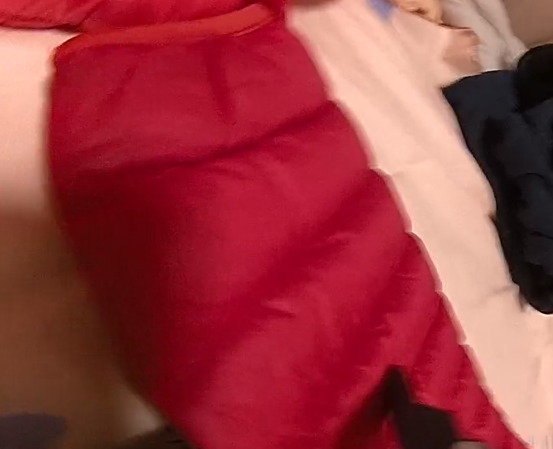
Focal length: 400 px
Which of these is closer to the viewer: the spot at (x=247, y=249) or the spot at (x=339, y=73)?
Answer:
The spot at (x=247, y=249).
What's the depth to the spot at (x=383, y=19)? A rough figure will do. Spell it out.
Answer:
Three hundred twenty millimetres.
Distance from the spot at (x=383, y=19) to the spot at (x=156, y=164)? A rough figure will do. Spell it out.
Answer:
Three hundred eleven millimetres.
